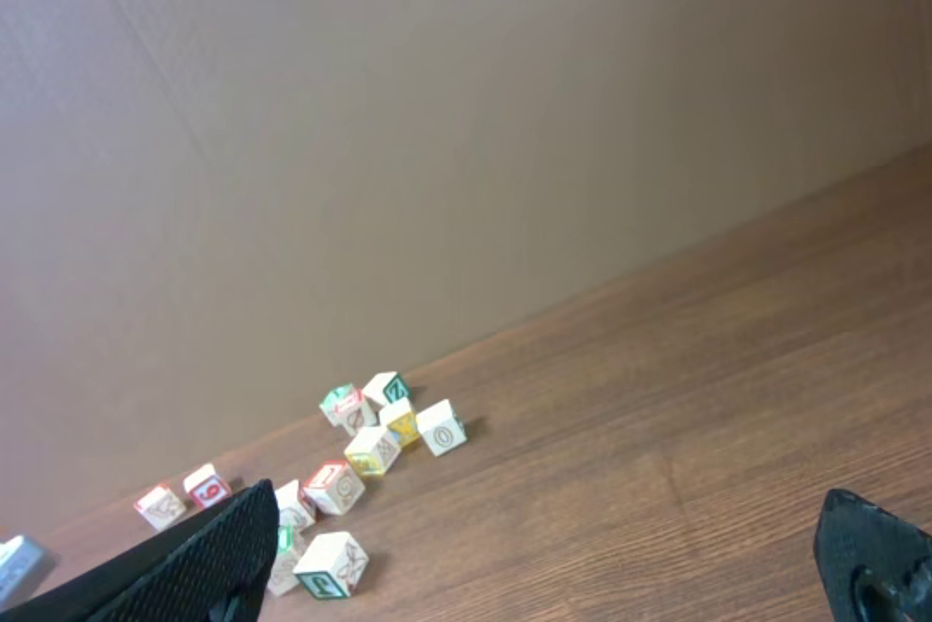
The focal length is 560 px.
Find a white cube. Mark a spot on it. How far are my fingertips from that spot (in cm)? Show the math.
Where the fingertips would meet: at (545, 515), depth ≈ 9.5 cm
White cube: at (332, 567), depth ≈ 35.7 cm
Ahead = object depth − fingertip depth = 35.7 − 9.5 = 26.2 cm
Right of the fingertips ≈ -13.8 cm
Down from the fingertips ≈ 13.0 cm
Distance = √(ahead² + right² + down²) = √(26.2² + (-13.8)² + 13.0²) = 32.3 cm
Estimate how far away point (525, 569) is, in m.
0.328
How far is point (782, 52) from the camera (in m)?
0.561
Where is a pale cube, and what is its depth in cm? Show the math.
Location: (373, 450)
Edge pixels: (355, 469), (390, 433)
Size in the image = √((390 − 355)² + (469 − 433)²) = 50 px
Physical size ≈ 4.2 cm
Distance from the camera = focal length × physical size ÷ size in the image = 560 × 4.2 ÷ 50 = 47.0 cm
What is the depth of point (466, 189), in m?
0.582
